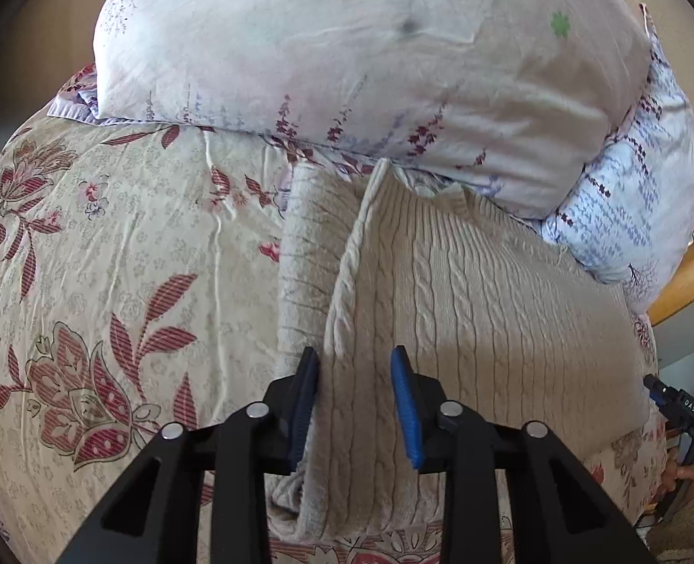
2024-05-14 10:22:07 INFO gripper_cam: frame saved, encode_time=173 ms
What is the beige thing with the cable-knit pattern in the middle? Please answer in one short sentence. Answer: It is a folded knitted sweater.
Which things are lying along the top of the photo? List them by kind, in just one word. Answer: Pillows
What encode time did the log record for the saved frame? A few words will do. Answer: 173 ms
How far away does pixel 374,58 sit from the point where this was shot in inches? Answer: 5.2
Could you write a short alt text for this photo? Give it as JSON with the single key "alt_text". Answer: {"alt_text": "A robot gripper reaching over a folded beige cable-knit sweater on a bed with a floral cover and pillows"}
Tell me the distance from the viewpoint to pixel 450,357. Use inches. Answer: 5.3
